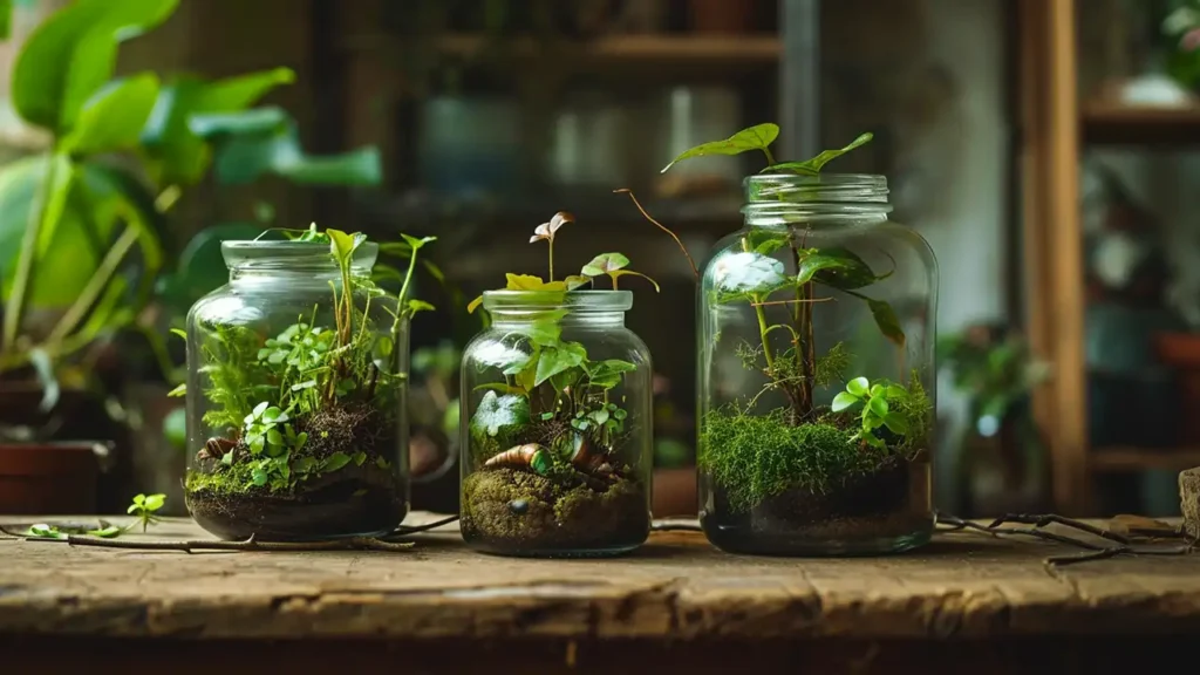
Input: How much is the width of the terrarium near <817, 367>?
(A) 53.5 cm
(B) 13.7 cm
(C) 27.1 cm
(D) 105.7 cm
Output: B
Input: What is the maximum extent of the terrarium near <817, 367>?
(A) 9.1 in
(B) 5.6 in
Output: A
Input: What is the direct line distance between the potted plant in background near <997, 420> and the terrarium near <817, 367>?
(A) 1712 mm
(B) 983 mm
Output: B
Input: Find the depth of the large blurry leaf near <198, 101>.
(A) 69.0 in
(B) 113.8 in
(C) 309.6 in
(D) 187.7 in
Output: A
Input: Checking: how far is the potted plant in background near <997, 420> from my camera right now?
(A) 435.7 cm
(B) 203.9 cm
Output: B
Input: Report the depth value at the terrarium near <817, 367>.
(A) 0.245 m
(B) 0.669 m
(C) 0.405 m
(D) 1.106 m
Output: D
